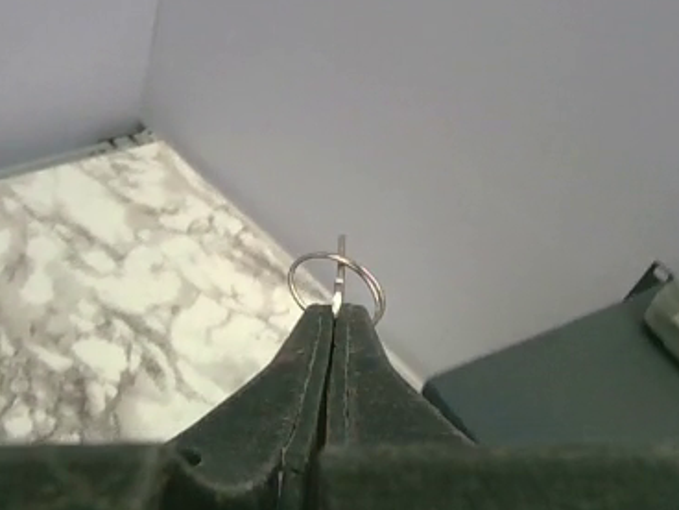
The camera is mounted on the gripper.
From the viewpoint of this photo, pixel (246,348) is 0.757m away.
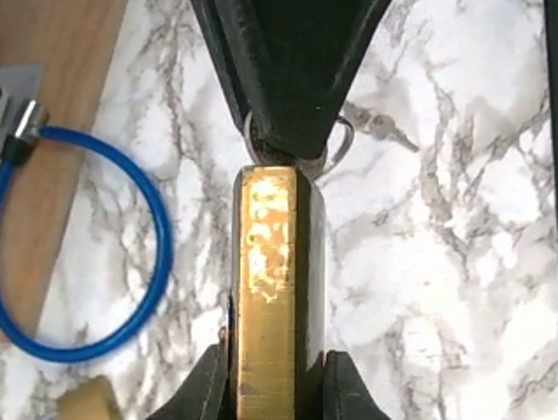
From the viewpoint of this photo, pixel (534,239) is 0.460m away.
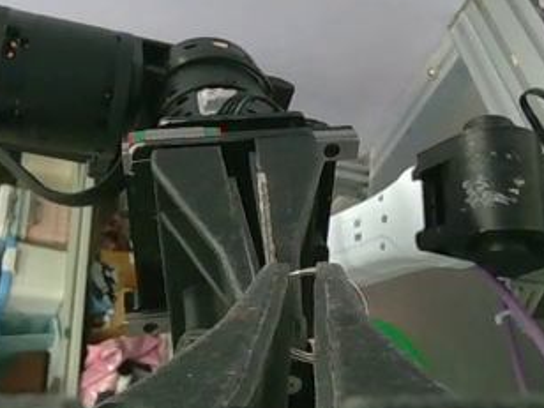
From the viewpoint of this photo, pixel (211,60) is 0.317m away.
